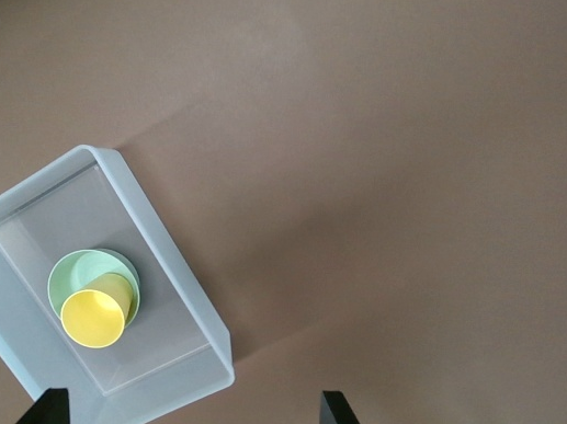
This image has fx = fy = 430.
For the cup, the width is 9 cm.
The distance from the cup seen at (98, 316) to the bowl seen at (84, 271) is 9 cm.
